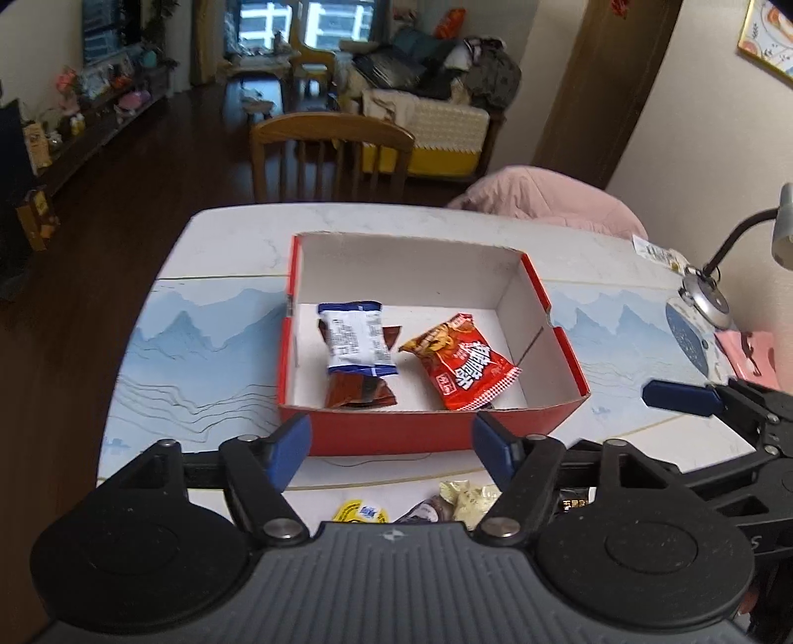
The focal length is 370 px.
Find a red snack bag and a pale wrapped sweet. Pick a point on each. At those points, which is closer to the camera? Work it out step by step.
Red snack bag: pixel (464, 369), depth ≈ 38.7 cm
Pale wrapped sweet: pixel (466, 496), depth ≈ 30.8 cm
Depths: 30.8 < 38.7
Closer to the camera: pale wrapped sweet
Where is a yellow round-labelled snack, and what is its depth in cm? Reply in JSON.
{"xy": [358, 513], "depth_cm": 30.8}
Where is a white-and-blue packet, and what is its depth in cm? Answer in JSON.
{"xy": [358, 342], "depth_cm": 34.5}
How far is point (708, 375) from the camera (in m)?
0.530
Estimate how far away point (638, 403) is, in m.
0.458
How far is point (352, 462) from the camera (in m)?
0.352
